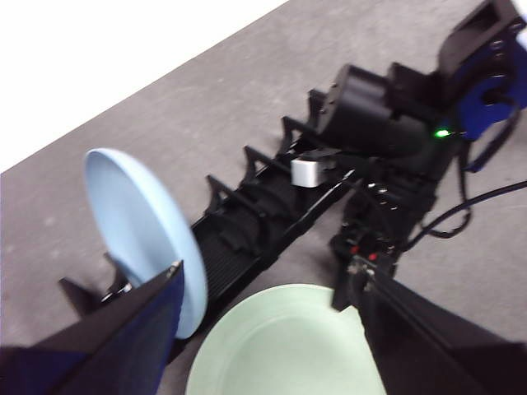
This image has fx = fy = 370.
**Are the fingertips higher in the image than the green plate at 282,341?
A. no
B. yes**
B

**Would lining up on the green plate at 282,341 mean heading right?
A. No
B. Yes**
B

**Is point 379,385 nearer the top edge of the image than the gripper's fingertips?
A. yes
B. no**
B

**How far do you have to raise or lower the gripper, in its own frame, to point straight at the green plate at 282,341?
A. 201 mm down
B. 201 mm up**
A

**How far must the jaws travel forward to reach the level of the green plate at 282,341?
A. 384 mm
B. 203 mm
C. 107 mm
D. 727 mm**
B

